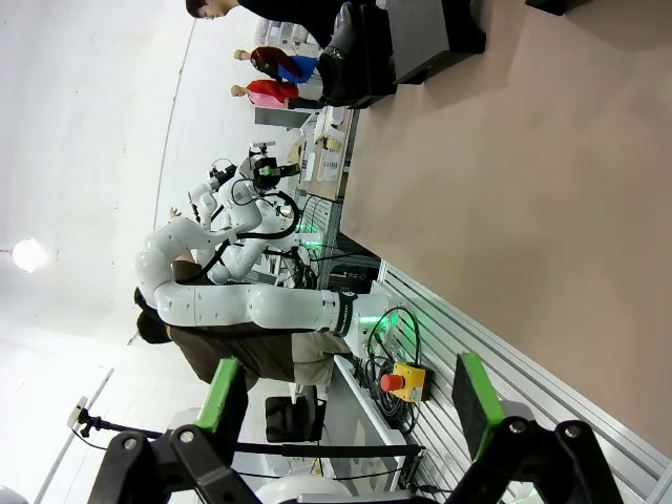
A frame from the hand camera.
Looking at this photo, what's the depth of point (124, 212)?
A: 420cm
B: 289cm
A: 420cm
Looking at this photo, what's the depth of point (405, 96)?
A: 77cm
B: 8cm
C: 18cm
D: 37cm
A: 77cm
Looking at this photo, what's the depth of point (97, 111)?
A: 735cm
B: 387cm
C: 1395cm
B: 387cm
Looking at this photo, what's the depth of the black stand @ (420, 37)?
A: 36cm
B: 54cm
B: 54cm
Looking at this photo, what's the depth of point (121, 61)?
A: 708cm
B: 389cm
B: 389cm
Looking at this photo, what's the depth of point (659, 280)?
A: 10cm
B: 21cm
B: 21cm
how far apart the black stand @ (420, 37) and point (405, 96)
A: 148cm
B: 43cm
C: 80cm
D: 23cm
D: 23cm
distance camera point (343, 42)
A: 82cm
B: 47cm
A: 82cm
